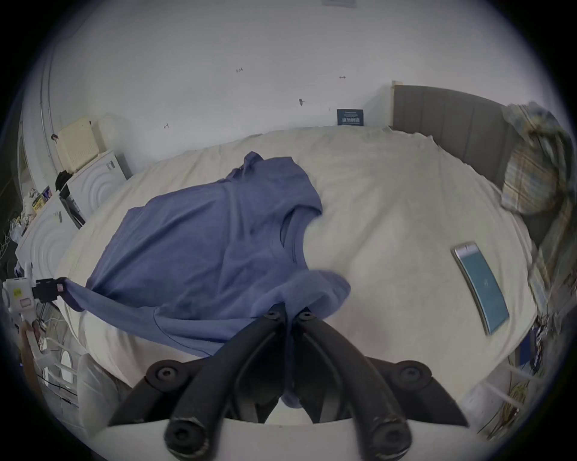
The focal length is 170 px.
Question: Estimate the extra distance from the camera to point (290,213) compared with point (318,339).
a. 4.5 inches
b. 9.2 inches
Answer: b

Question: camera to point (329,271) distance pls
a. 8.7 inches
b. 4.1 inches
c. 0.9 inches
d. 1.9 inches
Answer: a

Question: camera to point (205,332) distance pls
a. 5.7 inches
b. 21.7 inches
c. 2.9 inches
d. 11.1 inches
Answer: a

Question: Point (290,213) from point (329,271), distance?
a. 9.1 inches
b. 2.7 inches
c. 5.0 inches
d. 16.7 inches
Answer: c

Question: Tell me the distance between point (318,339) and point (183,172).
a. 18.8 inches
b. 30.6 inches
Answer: b

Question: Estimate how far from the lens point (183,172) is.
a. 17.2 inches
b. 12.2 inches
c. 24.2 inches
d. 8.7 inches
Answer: c

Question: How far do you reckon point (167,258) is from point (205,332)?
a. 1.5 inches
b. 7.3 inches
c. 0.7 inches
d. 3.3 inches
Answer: b

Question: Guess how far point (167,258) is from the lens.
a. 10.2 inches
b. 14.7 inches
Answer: a

